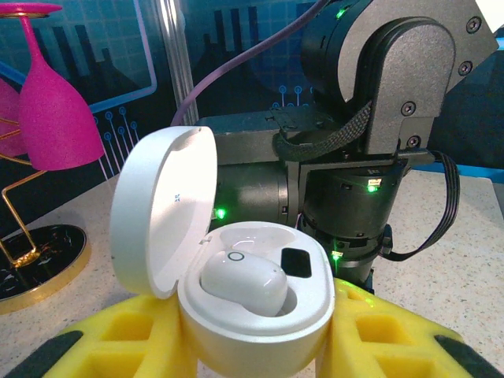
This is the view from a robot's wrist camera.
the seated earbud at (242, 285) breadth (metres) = 0.012
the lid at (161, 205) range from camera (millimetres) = 82
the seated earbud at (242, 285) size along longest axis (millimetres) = 19
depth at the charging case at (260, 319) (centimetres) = 6.2
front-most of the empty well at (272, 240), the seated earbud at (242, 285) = seated earbud
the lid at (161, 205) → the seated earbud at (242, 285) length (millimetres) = 32
